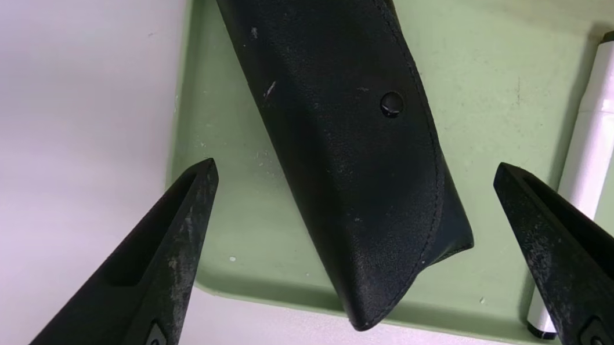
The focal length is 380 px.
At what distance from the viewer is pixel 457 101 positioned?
0.587 ft

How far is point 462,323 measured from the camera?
0.639 feet

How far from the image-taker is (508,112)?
17.9 cm

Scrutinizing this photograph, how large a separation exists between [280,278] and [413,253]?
0.243 feet

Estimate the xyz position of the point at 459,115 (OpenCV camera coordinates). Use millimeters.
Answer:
(75, -28, 180)

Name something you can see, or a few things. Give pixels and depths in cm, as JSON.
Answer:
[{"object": "green tray", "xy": [495, 58], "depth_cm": 17.5}, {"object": "white marker", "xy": [593, 140], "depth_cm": 16.6}, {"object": "black case", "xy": [356, 146], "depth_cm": 14.7}]

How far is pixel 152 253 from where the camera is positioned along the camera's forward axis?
85mm

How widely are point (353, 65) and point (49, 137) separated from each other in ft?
0.505

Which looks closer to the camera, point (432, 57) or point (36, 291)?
point (432, 57)

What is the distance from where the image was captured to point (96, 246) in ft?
0.650

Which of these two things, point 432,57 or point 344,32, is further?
point 432,57

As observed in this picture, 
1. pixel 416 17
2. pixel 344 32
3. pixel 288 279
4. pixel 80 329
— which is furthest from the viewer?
pixel 288 279

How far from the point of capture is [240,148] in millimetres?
186

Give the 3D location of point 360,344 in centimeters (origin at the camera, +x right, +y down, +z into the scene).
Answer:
(3.0, 9.4, 20.1)

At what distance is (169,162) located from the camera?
188 millimetres

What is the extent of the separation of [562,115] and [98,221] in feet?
0.786

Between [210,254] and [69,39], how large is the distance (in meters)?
0.122

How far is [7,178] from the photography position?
19.4 centimetres
